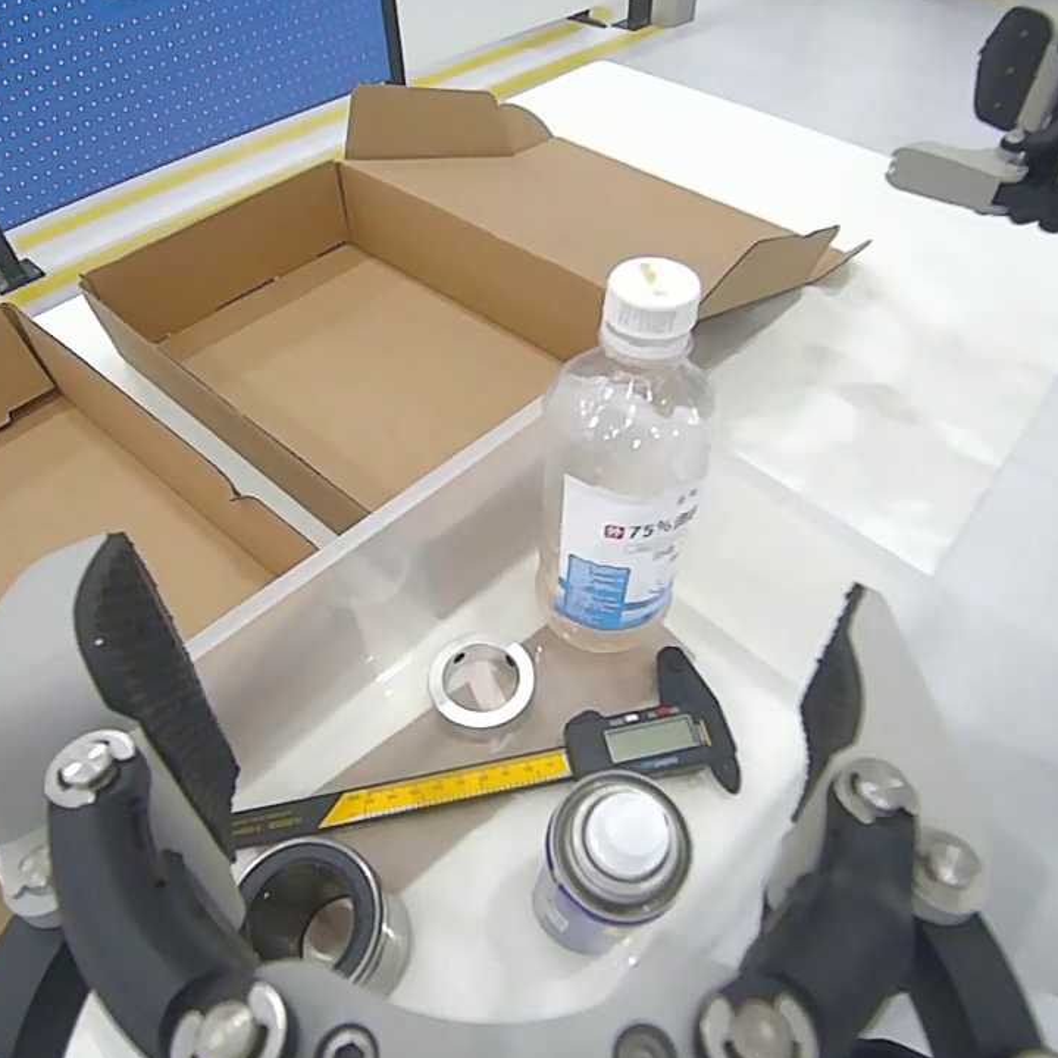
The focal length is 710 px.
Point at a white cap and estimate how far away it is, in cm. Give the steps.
Location: (651, 301)
Opposite edges: (645, 358), (658, 258)
Apparent size = sqrt((658 - 645)^2 + (358 - 258)^2) = 101 px
Physical size ≈ 3.2 cm
Depth = focal length * physical size / apparent size = 710 * 3.2 / 101 = 22.5 cm
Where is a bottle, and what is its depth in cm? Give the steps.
Location: (625, 415)
Opposite edges: (544, 452), (707, 456)
Apparent size = sqrt((707 - 544)^2 + (456 - 452)^2) = 163 px
Physical size ≈ 5.9 cm
Depth = focal length * physical size / apparent size = 710 * 5.9 / 163 = 25.7 cm
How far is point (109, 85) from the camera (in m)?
1.927
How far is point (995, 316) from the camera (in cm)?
52.9
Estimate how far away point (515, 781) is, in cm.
30.3
